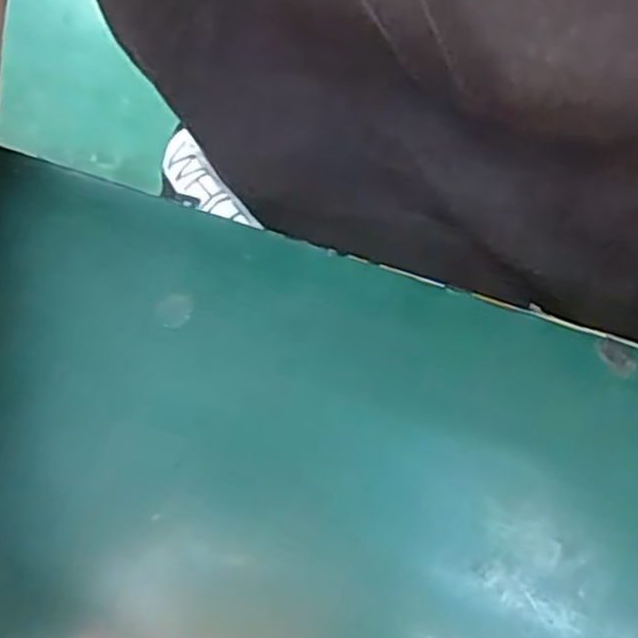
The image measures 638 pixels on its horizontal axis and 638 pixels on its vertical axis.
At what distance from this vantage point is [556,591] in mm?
233

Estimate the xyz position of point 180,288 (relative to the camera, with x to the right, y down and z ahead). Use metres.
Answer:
(-0.049, -0.011, 0.287)

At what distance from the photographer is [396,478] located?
255 millimetres

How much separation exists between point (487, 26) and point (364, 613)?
18.1 cm

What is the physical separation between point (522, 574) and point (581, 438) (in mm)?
51

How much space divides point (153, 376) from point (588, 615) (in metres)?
0.16

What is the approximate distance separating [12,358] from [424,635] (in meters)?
0.17

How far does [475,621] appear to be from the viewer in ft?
0.75

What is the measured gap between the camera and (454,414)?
0.26 metres

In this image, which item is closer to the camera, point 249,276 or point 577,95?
point 577,95

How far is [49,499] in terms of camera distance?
258 millimetres

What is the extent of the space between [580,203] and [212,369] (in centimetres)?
15.5

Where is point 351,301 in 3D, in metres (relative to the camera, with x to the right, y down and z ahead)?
(0.012, -0.006, 0.281)

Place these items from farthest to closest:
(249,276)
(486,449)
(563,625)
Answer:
(249,276) > (486,449) > (563,625)

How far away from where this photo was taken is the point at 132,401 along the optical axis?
27.0 cm

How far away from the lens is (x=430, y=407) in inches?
10.38

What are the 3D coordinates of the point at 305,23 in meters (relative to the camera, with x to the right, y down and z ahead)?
(-0.004, -0.103, 0.287)

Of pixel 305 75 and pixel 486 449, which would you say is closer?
pixel 486 449

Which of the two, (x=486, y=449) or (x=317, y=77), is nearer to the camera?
(x=486, y=449)

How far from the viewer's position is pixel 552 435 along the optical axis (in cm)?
25.8

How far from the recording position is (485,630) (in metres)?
0.23

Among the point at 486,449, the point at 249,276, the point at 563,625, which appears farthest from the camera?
the point at 249,276

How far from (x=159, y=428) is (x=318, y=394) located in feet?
0.18
